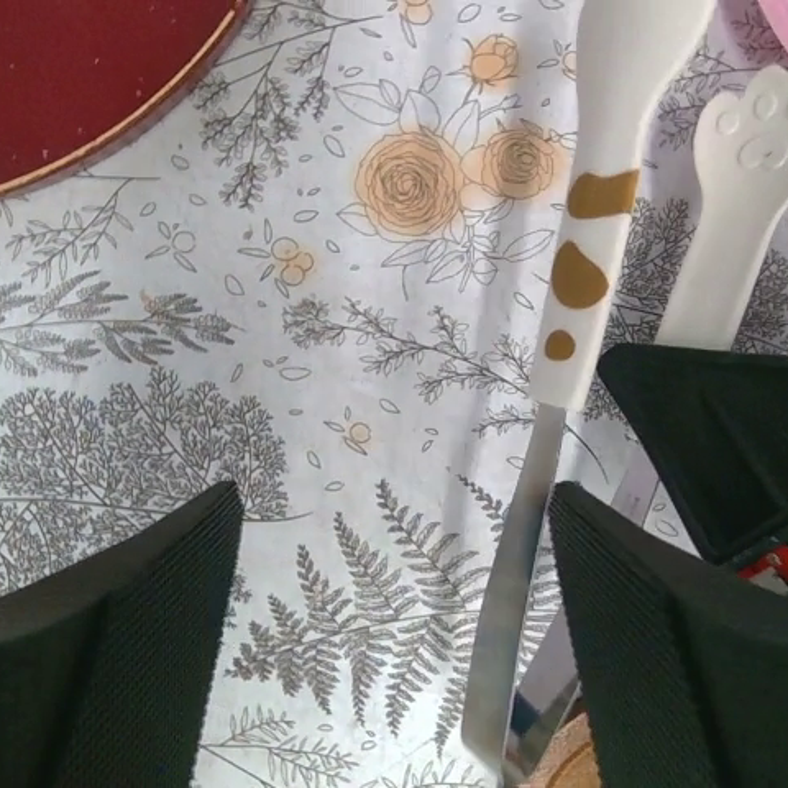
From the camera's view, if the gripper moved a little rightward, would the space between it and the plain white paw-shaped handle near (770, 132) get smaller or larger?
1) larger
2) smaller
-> 2) smaller
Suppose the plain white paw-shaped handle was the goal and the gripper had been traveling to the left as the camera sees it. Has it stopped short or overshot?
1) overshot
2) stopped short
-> 1) overshot
